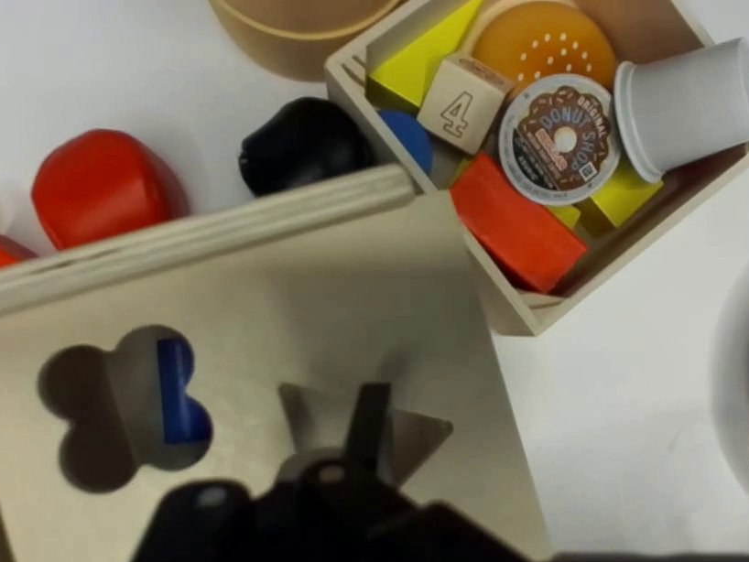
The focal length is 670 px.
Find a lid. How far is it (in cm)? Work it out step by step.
Position in the image: (559, 143)
Endpoints: (547, 78), (568, 204)
Apparent size = √((568 - 547)² + (204 - 78)²) = 128 px
True size ≈ 4.9 cm
Distance from the camera = focal length · true size / apparent size = 670 · 4.9 / 128 = 25.6 cm
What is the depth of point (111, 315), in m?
0.169
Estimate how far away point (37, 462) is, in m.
0.169
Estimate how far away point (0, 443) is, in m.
0.167
